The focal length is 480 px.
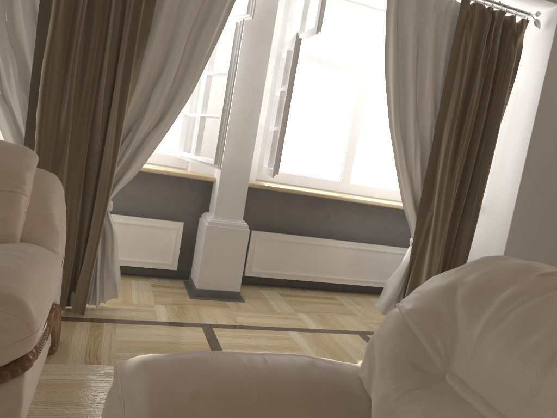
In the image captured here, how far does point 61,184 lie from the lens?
7.13ft

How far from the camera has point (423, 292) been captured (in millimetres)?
1120

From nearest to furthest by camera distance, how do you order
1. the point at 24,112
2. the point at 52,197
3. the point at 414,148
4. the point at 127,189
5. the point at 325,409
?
1. the point at 325,409
2. the point at 52,197
3. the point at 24,112
4. the point at 414,148
5. the point at 127,189

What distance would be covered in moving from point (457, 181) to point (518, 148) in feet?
1.62

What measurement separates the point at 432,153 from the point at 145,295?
6.83ft

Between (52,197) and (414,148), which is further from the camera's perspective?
(414,148)

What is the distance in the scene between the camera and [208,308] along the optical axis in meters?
3.06

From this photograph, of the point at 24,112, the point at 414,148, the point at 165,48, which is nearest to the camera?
the point at 24,112

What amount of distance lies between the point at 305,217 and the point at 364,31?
158cm

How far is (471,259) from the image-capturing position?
3641 millimetres

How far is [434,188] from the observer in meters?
3.21

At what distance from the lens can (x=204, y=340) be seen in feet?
8.41

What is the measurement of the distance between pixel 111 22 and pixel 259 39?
1.00 metres

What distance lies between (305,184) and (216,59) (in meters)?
1.18

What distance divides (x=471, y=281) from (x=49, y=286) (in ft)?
4.27

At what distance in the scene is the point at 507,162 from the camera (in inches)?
135

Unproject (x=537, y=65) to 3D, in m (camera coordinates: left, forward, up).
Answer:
(-1.76, 3.28, 0.98)

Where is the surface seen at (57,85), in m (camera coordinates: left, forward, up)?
(1.10, 2.40, 0.62)

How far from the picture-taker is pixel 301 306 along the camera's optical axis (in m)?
3.42

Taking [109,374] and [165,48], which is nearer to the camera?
[109,374]

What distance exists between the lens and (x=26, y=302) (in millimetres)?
1360

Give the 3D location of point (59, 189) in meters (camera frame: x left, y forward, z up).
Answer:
(0.96, 2.12, 0.09)
